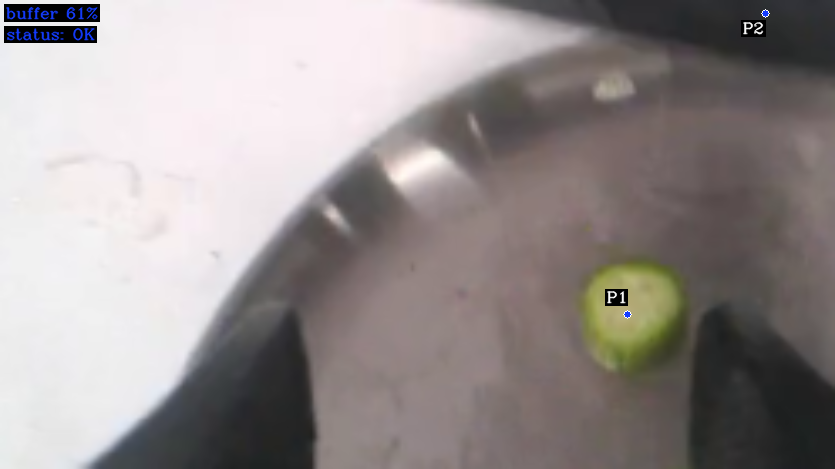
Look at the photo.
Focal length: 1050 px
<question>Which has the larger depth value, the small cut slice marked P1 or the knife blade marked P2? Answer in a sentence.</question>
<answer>The knife blade is more distant.</answer>
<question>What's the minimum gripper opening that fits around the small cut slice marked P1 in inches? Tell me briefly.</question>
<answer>Around 1.0 inches, I'd say.</answer>
